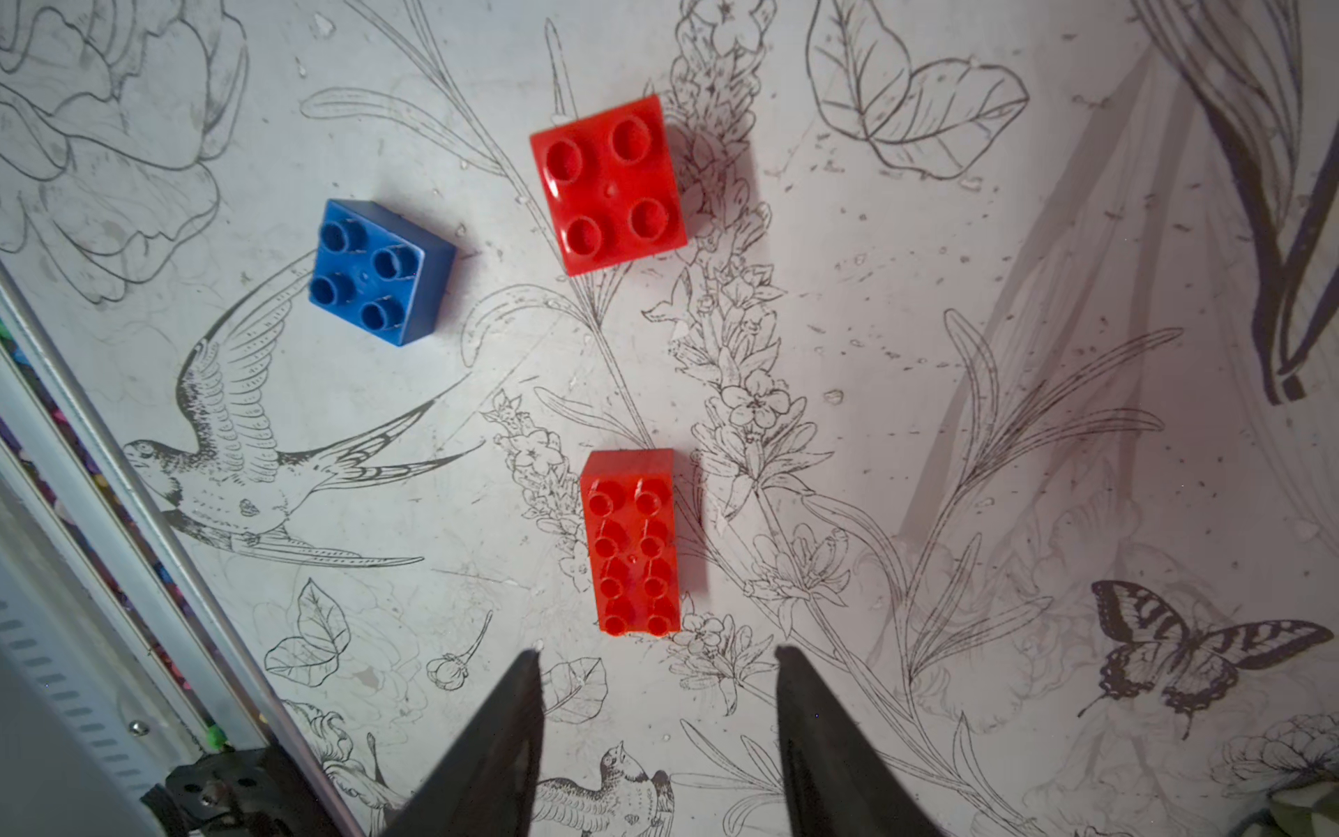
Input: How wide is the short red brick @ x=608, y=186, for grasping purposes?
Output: 31 mm
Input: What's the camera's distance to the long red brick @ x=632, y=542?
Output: 168 mm
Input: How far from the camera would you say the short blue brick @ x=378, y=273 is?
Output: 139 mm
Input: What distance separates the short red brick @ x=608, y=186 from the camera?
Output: 114 mm
